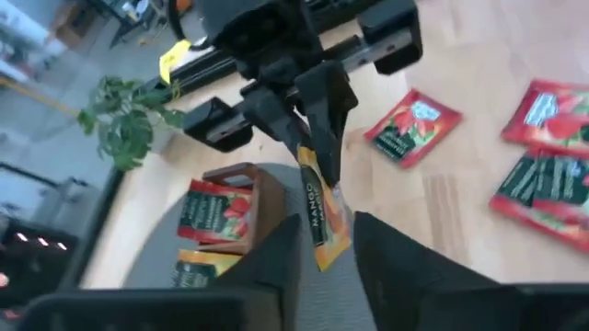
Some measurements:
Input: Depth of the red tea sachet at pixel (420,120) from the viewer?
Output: Around 29.7 centimetres
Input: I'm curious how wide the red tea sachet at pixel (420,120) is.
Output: Around 7.3 centimetres
